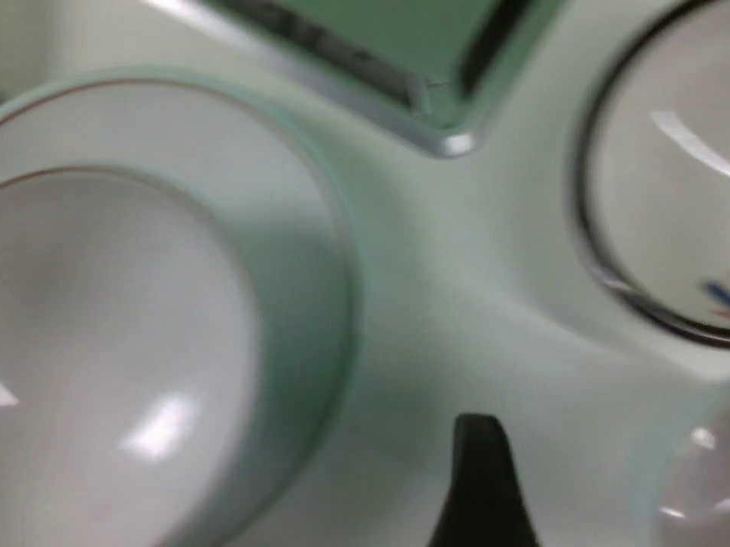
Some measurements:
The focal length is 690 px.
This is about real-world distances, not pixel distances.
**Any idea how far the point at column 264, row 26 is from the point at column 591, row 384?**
About 7.2 in.

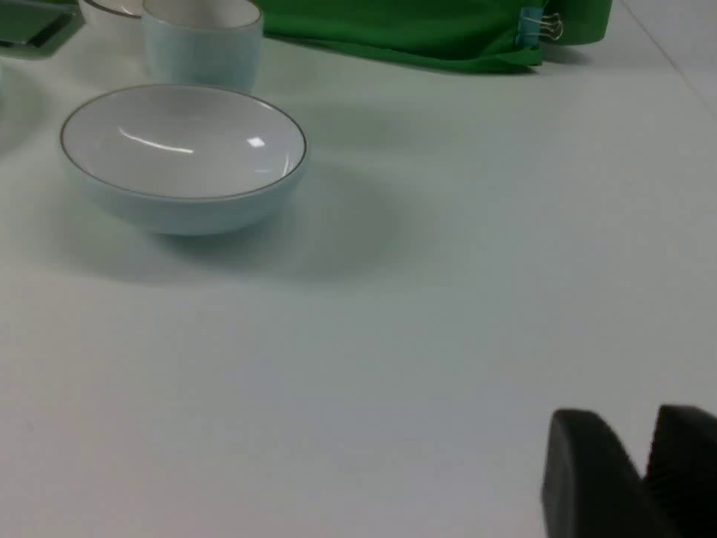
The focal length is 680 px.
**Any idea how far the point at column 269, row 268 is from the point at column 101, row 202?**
About 3.6 in.

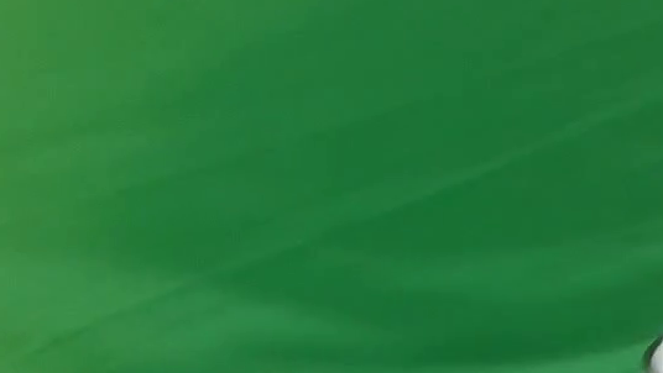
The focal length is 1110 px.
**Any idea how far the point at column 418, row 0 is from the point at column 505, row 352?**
About 8.3 in.

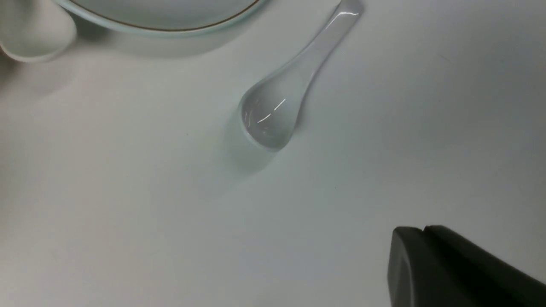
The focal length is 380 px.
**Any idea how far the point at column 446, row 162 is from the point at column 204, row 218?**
About 7.7 in.

